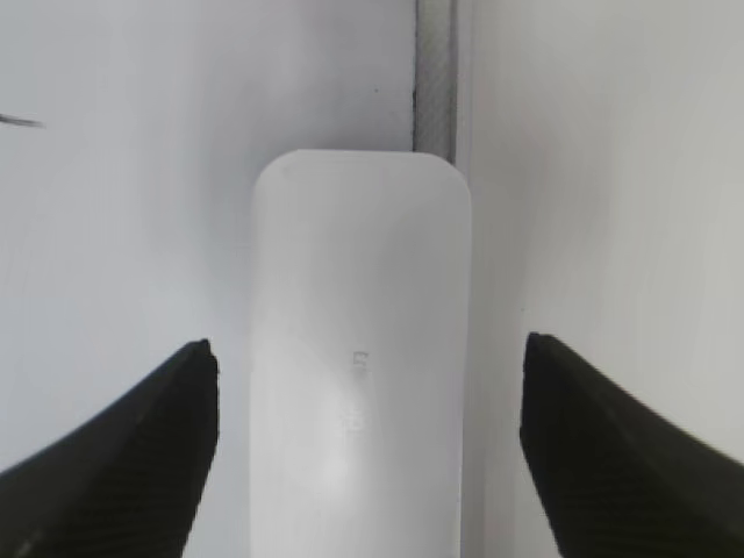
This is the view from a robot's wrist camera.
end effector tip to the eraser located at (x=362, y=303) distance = 1.8 inches
